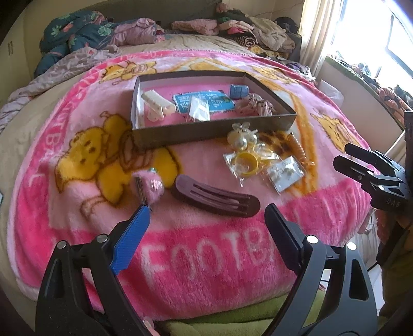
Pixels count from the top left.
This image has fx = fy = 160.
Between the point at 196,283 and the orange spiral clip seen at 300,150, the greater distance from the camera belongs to the orange spiral clip seen at 300,150.
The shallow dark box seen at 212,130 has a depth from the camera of 23.2 cm.
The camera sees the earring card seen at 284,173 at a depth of 22.1 cm.
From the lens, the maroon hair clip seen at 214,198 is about 18.8 cm away.
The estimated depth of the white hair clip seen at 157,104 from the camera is 23.2 cm.
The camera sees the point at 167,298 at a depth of 12.4 cm.
